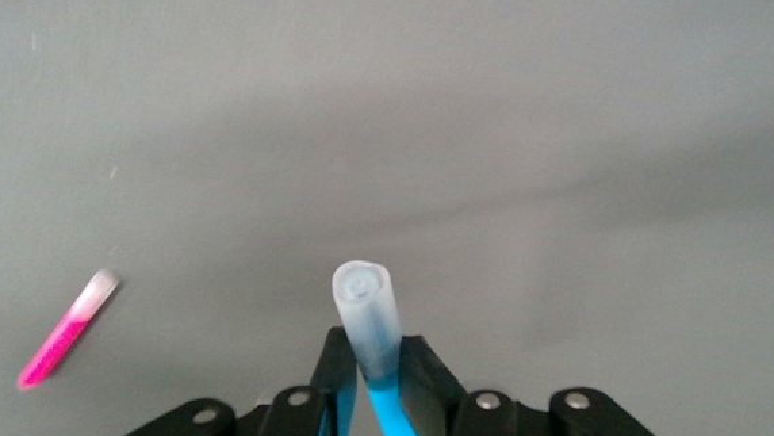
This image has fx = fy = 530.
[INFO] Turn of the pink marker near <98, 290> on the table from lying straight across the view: 49°
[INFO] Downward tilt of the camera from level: 61°
